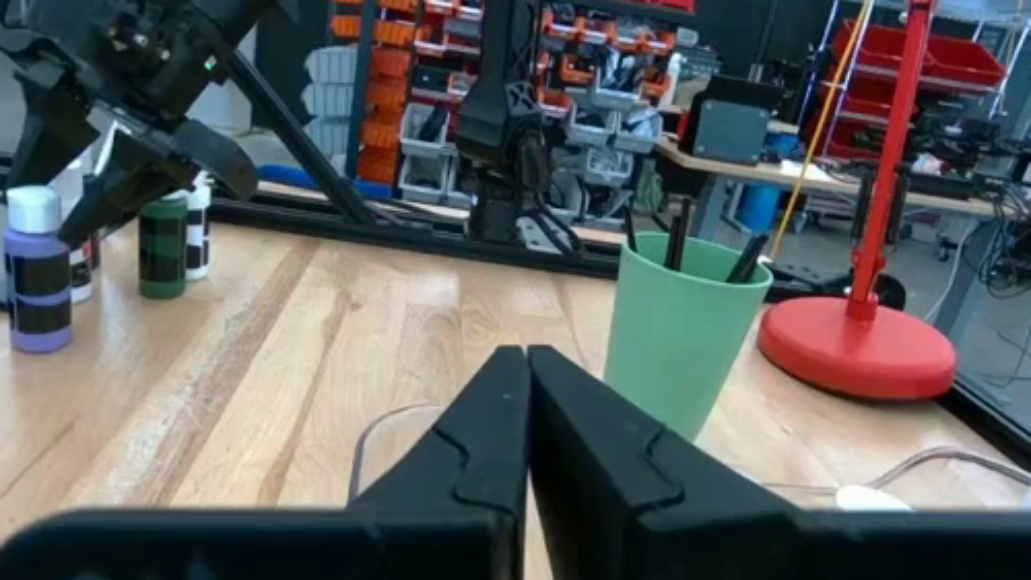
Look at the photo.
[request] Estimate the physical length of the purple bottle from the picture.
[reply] ~10.1cm
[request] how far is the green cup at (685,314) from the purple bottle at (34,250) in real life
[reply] ~36.8cm
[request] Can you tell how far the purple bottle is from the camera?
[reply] ~38.1cm
